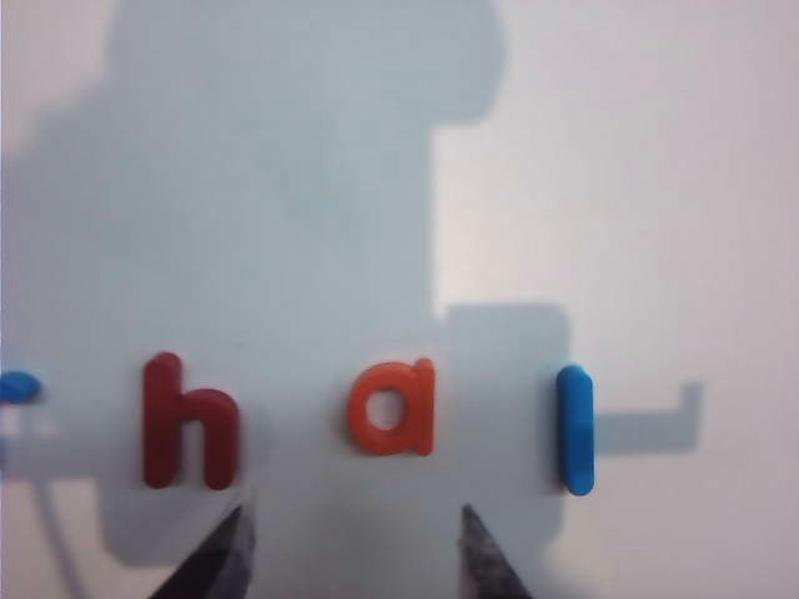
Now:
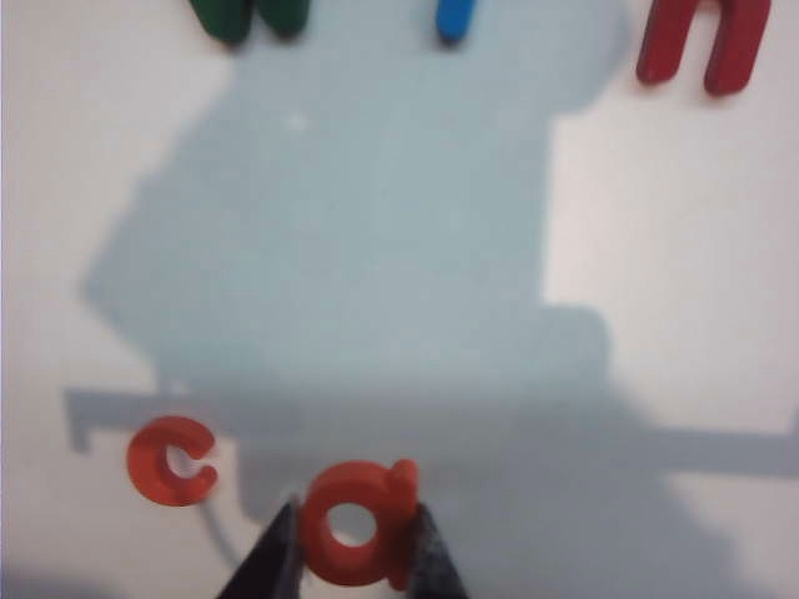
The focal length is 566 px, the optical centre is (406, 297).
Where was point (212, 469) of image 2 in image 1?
out of view
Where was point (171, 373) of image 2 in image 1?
out of view
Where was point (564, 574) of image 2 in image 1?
out of view
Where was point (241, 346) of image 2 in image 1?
out of view
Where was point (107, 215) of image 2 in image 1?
out of view
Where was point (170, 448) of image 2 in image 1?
out of view
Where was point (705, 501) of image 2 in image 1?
out of view
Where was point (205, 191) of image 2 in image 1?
out of view
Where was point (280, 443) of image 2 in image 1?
out of view
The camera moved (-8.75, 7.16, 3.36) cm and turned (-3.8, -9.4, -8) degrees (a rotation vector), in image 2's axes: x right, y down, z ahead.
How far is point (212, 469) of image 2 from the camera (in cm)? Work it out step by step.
Match in image 1: out of view, so can't triangulate
Estimated depth ≈ 15.0 cm
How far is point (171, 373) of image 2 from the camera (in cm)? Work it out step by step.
Match in image 1: out of view, so can't triangulate
Estimated depth ≈ 14.5 cm
